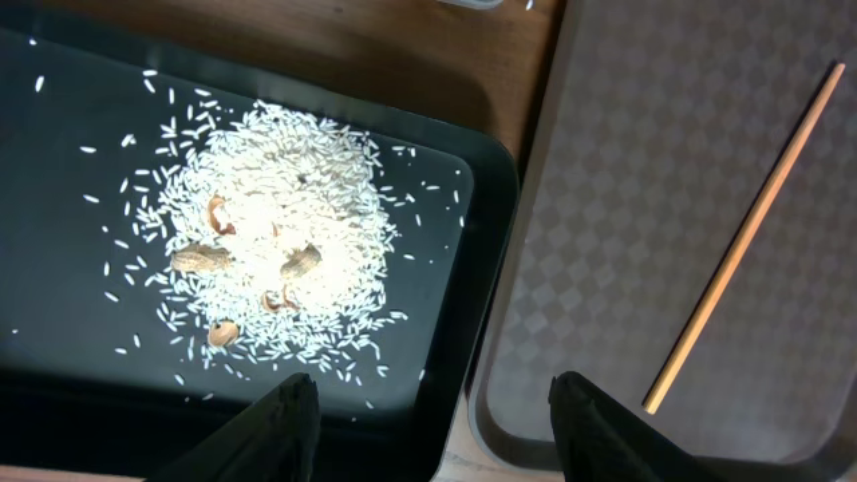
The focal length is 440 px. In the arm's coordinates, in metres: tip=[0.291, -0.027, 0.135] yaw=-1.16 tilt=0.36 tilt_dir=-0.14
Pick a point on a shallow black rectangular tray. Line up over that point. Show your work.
Shallow black rectangular tray: pixel (94, 419)
Where the gripper would land: (379, 265)
Error right in the picture: about -0.142 m
Error up in the picture: about -0.072 m
Picture right, in the arm's axes = (cos(yaw), sin(yaw)) = (cos(-1.16), sin(-1.16)) = (0.399, -0.917)
Picture up, in the arm's axes = (-sin(yaw), cos(yaw)) = (0.917, 0.399)
Move = error right * picture right + error up * picture up = -0.142 * (0.399, -0.917) + (-0.072) * (0.917, 0.399) = (-0.123, 0.101) m
Target = tip + move = (0.291, -0.027) + (-0.123, 0.101) = (0.168, 0.074) m
Length of the move = sqrt((-0.123)^2 + 0.101^2) = 0.159 m
Lined up before moving (within 0.02 m)? 0.159 >= 0.02, so no
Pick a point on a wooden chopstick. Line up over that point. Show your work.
Wooden chopstick: pixel (778, 176)
Where the gripper would land: (379, 265)
Error right in the picture: about 0.244 m
Error up in the picture: about 0.050 m
Picture right, in the arm's axes = (cos(yaw), sin(yaw)) = (cos(-1.16), sin(-1.16)) = (0.399, -0.917)
Picture up, in the arm's axes = (-sin(yaw), cos(yaw)) = (0.917, 0.399)
Move = error right * picture right + error up * picture up = 0.244 * (0.399, -0.917) + 0.050 * (0.917, 0.399) = (0.143, -0.204) m
Target = tip + move = (0.291, -0.027) + (0.143, -0.204) = (0.434, -0.231) m
Length of the move = sqrt(0.143^2 + (-0.204)^2) = 0.249 m
Lined up before moving (within 0.02 m)? 0.249 >= 0.02, so no
